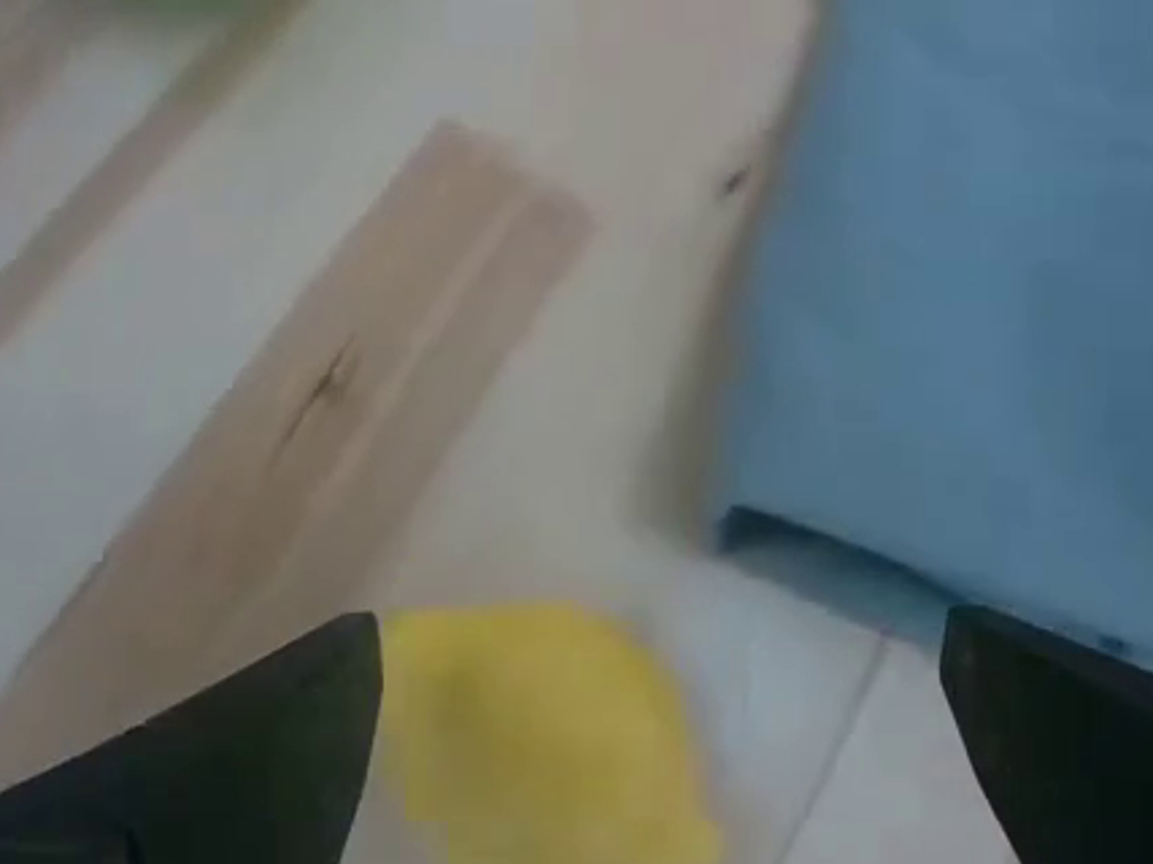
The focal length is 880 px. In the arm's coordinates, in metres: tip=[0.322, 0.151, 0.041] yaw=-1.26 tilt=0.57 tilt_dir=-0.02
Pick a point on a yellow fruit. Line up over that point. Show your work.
Yellow fruit: pixel (544, 743)
Going straight down, the gripper lands at: (586, 642)
Error right in the picture ~ -0.008 m
Error up in the picture ~ -0.017 m
Picture right, in the arm's axes = (cos(yaw), sin(yaw)) = (cos(-1.26), sin(-1.26)) = (0.306, -0.952)
Picture up, in the arm's axes = (-sin(yaw), cos(yaw)) = (0.952, 0.306)
Move = error right * picture right + error up * picture up = -0.008 * (0.306, -0.952) + (-0.017) * (0.952, 0.306) = (-0.019, 0.002) m
Target = tip + move = (0.322, 0.151) + (-0.019, 0.002) = (0.303, 0.153) m
Length of the move = sqrt((-0.019)**2 + 0.002**2) = 0.019 m
Lined up to begin with (within 0.02 m)? 0.019 < 0.02, so yes
